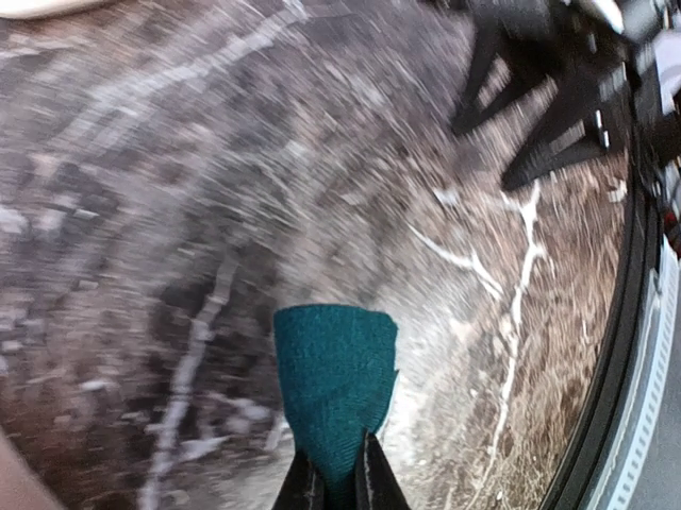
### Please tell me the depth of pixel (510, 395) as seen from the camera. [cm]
18.8 cm

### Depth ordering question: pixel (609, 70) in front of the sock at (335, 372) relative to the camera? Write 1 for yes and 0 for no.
0

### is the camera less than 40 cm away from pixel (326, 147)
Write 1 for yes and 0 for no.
1

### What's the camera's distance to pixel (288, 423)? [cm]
8.2 cm

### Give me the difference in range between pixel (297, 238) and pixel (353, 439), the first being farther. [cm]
10.1 cm

